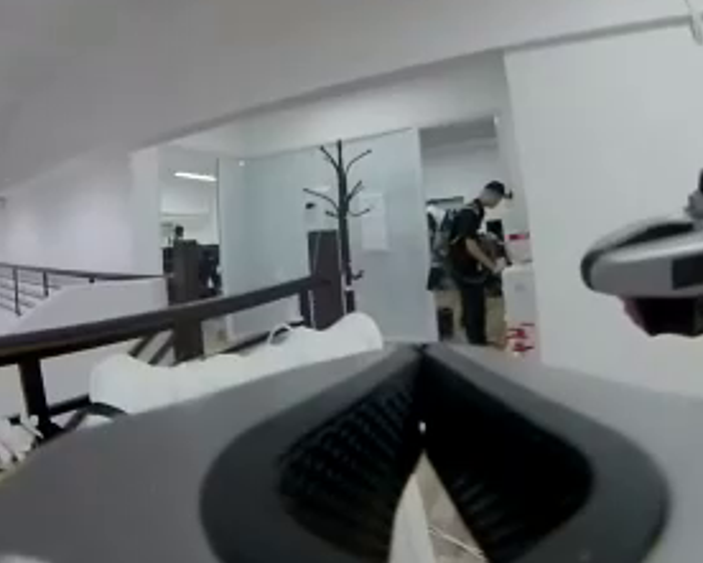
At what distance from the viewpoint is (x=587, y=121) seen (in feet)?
5.423

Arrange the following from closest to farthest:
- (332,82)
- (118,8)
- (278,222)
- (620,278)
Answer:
(620,278) → (332,82) → (118,8) → (278,222)

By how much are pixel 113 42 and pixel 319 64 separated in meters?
2.820

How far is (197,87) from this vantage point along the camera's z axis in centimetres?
280.4

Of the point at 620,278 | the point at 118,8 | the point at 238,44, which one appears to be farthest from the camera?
the point at 118,8

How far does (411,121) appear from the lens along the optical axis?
394.1 centimetres

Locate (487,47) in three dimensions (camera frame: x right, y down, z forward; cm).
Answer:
(74.4, -126.7, 174.4)

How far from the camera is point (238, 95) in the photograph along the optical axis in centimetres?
261.2

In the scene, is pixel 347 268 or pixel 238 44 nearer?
pixel 347 268

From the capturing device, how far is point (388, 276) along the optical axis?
183.13 inches

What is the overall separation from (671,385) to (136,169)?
489.7cm

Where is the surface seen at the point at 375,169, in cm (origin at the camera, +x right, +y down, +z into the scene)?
(27.3, -131.8, 442.2)

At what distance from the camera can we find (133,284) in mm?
3101

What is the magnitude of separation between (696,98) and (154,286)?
4.102m

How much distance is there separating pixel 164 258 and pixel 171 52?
2.404 meters

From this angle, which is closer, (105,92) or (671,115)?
(671,115)

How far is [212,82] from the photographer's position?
271.9 cm

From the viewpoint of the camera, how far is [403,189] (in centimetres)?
434.1

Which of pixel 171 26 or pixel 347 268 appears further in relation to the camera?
pixel 171 26

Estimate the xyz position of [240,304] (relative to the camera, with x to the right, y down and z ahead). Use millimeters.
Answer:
(-542, 123, 1936)

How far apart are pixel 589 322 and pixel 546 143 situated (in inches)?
39.77

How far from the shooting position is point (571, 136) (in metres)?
1.712

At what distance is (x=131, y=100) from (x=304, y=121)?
5.842ft
